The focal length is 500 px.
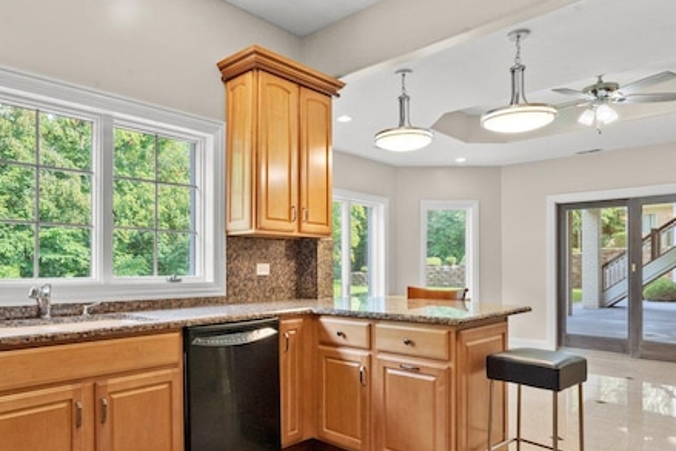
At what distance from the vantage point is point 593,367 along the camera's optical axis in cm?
572

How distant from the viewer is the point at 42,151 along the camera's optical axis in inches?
100

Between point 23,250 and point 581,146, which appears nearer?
point 23,250

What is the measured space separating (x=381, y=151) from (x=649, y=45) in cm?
319

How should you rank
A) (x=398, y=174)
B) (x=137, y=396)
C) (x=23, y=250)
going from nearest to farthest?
(x=137, y=396), (x=23, y=250), (x=398, y=174)

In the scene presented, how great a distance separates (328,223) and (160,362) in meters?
1.73

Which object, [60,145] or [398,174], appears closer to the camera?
[60,145]

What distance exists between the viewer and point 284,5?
138 inches

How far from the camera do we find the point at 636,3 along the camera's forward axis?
3.05 metres

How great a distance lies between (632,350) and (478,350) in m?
4.84

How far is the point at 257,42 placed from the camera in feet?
12.0

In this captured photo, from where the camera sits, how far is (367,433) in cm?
266

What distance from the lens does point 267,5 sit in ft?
11.5

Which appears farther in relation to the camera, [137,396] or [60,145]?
[60,145]

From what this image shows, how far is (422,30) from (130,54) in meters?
1.78

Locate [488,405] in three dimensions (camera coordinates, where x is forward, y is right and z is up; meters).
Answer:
(2.58, 0.76, -0.93)

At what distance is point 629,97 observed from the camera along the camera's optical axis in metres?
4.41

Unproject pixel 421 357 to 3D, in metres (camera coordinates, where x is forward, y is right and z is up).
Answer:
(2.47, 0.40, -0.66)

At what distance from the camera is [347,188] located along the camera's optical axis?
644cm

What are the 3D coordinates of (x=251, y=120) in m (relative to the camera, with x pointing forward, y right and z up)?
(3.14, -0.55, 0.65)

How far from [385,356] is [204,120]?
1.86 metres

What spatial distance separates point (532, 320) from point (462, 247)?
4.41 feet

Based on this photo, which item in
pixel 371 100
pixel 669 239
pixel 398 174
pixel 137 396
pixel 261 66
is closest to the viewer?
pixel 137 396
